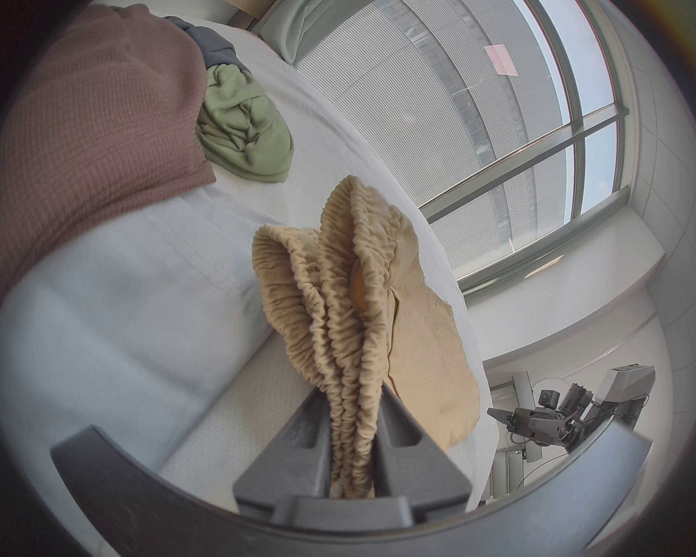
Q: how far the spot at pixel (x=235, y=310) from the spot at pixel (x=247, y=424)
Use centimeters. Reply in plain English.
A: Around 5.5 cm, point to point.
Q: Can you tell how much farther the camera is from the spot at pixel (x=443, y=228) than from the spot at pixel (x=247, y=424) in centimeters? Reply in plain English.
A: Around 137.7 cm, I think.
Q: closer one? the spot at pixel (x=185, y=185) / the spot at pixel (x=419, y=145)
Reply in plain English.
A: Closer: the spot at pixel (x=185, y=185)
